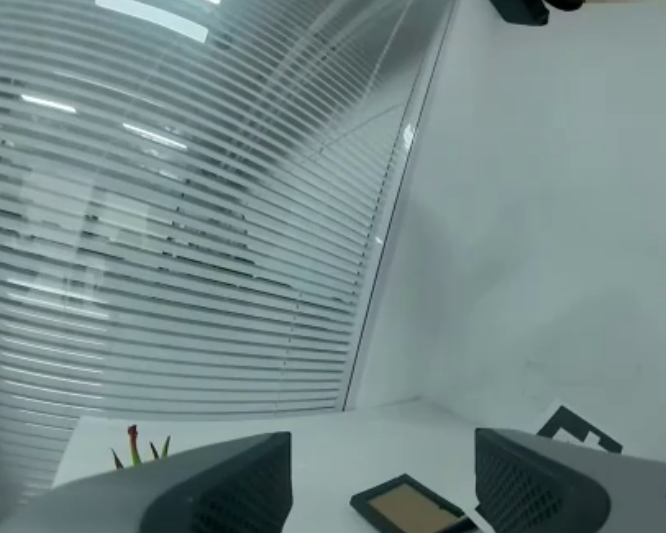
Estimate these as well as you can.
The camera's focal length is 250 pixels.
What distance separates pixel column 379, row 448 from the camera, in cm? approximately 35.6 centimetres
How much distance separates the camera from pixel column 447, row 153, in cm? approximately 70.5 centimetres
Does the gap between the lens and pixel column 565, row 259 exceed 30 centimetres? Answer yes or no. yes
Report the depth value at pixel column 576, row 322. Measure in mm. approximately 393 millimetres
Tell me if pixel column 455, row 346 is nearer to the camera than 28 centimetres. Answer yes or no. no
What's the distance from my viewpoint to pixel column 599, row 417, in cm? approximately 27.6 centimetres
